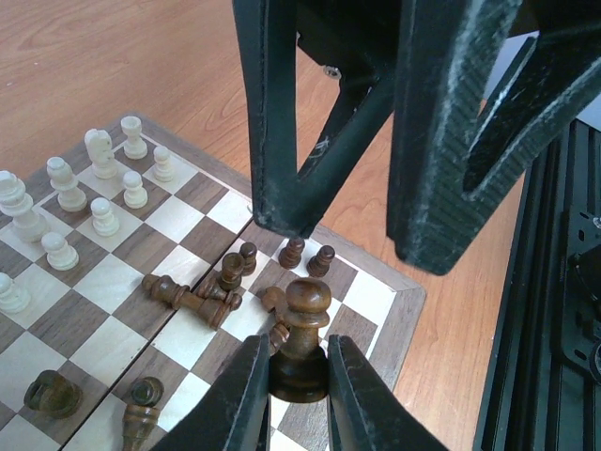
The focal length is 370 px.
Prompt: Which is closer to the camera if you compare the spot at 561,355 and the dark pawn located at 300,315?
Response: The dark pawn located at 300,315

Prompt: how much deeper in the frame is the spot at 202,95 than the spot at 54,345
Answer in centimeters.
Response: 17.7 cm

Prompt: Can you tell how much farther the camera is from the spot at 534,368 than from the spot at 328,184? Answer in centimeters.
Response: 19.8 cm

